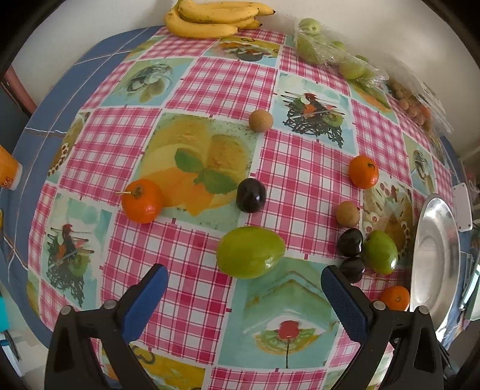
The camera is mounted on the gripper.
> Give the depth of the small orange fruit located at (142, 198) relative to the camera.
12.9 centimeters
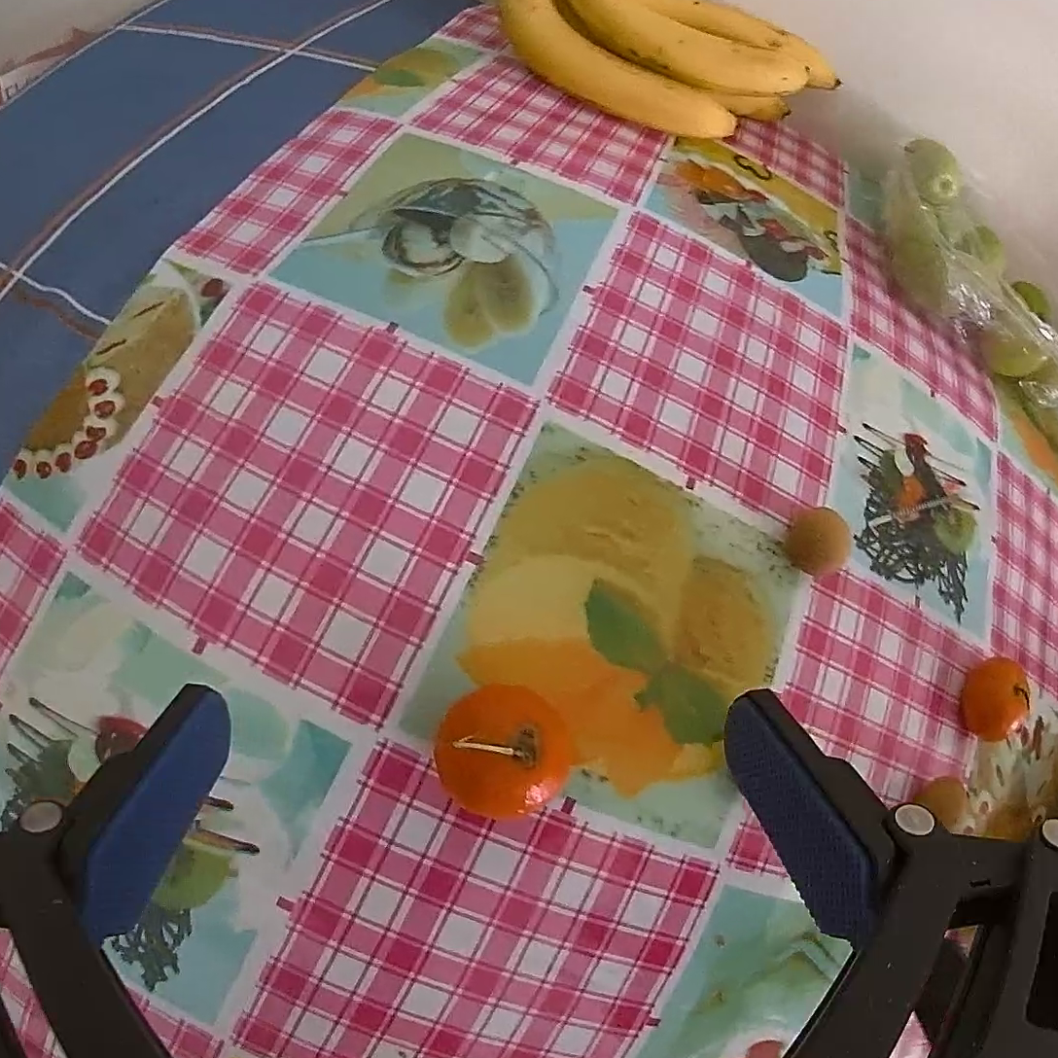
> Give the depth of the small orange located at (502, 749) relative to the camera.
14.0 centimeters
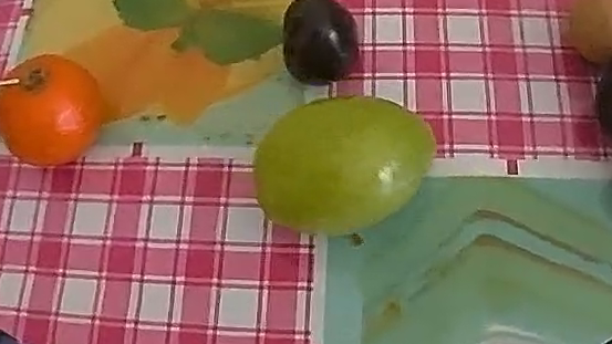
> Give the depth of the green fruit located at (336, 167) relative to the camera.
18.6 centimeters
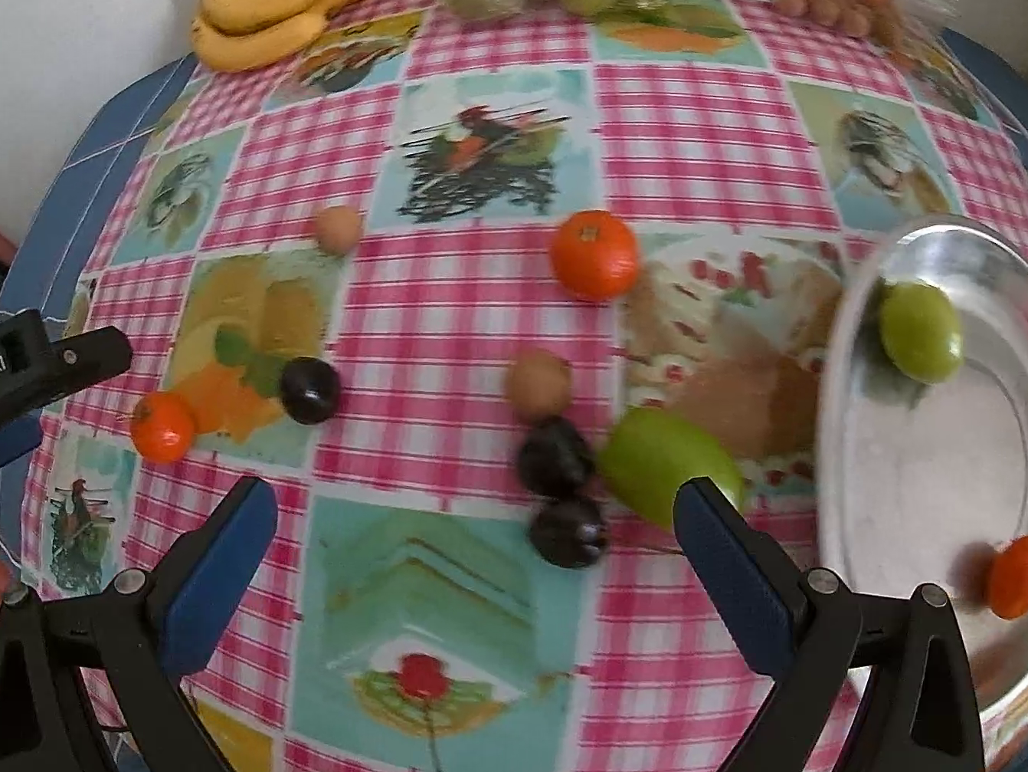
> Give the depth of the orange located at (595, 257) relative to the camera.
17.2 centimeters
